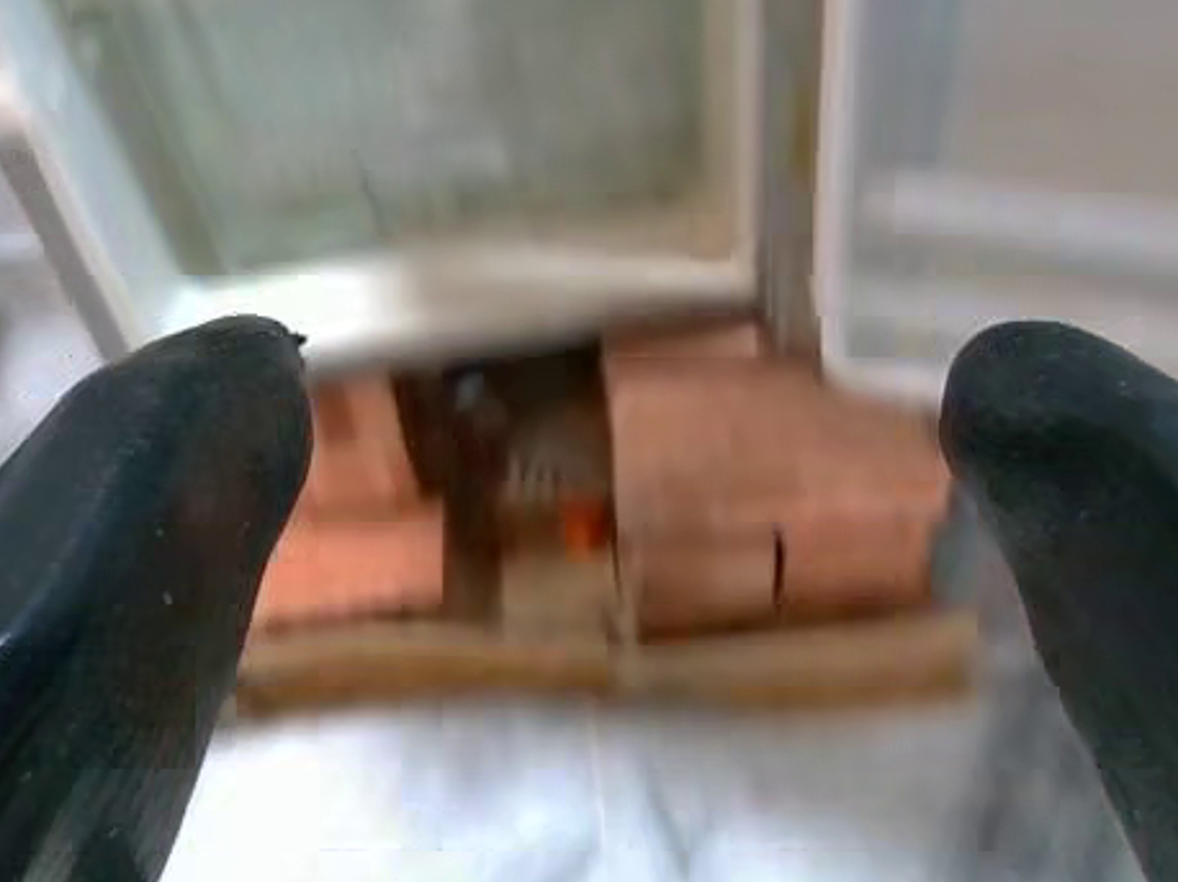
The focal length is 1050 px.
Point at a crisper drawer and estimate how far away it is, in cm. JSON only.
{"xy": [495, 70], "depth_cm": 67.3}
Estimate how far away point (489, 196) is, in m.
0.739
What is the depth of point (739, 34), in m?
0.580
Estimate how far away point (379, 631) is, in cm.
72.5
